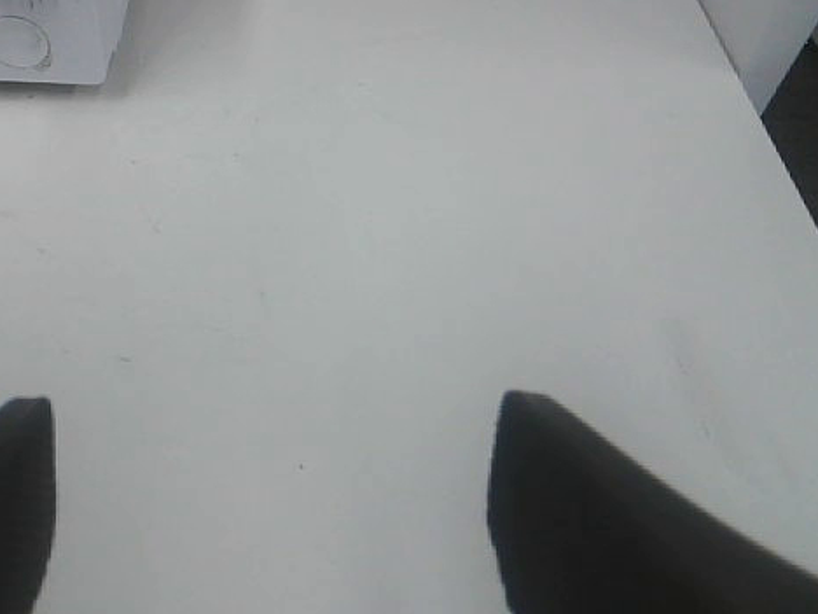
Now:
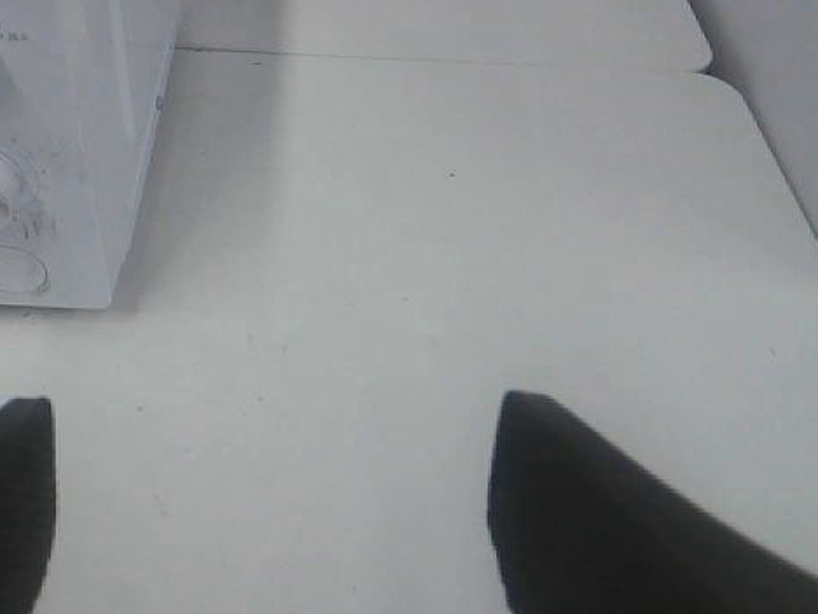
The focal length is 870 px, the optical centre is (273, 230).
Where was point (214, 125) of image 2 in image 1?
out of view
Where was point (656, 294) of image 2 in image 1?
[578, 81]
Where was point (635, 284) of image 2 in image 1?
[560, 74]
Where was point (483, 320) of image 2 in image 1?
[428, 101]
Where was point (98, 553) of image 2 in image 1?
[101, 261]
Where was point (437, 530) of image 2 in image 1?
[385, 245]
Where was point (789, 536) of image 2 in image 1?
[677, 246]
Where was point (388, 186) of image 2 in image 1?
[348, 3]
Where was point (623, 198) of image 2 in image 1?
[553, 12]
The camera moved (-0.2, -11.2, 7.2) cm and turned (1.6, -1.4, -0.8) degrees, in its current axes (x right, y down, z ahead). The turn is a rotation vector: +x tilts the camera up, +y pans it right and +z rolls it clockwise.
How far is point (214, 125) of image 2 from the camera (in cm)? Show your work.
Match in image 1: out of view, so can't triangulate
Estimated depth ~ 57.1 cm
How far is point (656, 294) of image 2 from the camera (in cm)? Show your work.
Match in image 1: (578, 81)
Lens distortion: small
Corrected for the turn = (578, 81) rotated by (-1.6, 1.4, 0.8) degrees = (603, 109)
Shift in y = 109 - 294 = -185 px
Pixels from centre = 109 - 230 = -121 px
Depth = (focal length * move down - pixels from centre * move ahead) / shift = (870 * (-11.2) - (-121) * 7.2) / (-185) = (-9744 - (-871.2)) / (-185) = -8872.8 / (-185) = 48.0 cm
